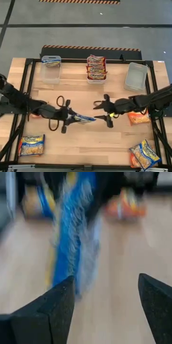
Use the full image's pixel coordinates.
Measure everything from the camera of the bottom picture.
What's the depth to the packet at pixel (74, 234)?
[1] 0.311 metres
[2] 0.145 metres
[2] 0.145 metres

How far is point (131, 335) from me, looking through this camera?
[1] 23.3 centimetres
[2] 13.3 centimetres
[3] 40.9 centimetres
[1] 23.3 centimetres

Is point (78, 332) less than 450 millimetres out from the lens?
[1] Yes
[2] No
[1] Yes

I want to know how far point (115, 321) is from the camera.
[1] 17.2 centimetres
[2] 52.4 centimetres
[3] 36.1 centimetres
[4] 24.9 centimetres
[4] 24.9 centimetres

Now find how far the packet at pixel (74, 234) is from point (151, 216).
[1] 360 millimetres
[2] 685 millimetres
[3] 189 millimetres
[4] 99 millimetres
[1] 360 millimetres

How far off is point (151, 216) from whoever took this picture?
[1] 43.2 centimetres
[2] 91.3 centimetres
[1] 43.2 centimetres

